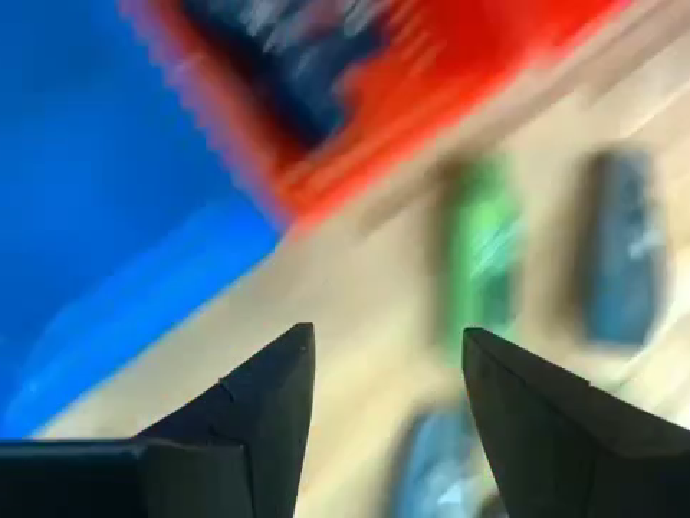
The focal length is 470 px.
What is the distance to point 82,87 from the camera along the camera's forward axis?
0.530 feet

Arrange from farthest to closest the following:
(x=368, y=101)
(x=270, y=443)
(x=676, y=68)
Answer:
(x=676, y=68) → (x=368, y=101) → (x=270, y=443)

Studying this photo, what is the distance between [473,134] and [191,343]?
0.162 meters

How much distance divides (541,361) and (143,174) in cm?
15.0

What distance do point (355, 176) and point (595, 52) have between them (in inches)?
7.60

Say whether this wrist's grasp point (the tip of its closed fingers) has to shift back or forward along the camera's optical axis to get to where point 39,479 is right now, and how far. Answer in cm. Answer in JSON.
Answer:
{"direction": "back", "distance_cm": 7.4}

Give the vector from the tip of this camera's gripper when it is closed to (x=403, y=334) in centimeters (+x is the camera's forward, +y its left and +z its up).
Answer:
(11.8, -1.8, -1.7)

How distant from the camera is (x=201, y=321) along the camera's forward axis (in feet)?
0.620

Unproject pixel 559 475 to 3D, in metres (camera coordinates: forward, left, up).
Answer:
(0.067, -0.031, -0.032)

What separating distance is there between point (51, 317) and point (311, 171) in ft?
0.347

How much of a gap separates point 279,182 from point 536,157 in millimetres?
165

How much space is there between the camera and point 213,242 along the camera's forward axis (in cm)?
14.2

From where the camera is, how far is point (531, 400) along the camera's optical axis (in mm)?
74

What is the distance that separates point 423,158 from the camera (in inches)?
8.62

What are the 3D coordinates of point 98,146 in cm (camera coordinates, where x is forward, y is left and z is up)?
(16.5, 8.8, 4.0)

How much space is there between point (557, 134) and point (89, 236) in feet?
0.751

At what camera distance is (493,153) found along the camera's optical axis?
0.767ft

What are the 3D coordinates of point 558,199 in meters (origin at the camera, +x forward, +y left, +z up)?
(0.255, -0.117, 0.033)

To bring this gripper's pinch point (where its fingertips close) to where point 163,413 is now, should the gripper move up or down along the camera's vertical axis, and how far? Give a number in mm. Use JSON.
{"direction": "down", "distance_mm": 43}

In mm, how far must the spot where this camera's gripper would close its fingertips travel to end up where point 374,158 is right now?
63

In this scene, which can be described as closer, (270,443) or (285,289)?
(270,443)

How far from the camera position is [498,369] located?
8.6cm

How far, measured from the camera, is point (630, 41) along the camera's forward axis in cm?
26.0

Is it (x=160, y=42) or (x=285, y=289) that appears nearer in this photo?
(x=160, y=42)

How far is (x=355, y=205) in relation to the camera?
20.9 centimetres

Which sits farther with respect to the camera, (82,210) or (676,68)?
(676,68)

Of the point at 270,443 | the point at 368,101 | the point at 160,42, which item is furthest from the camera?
the point at 368,101
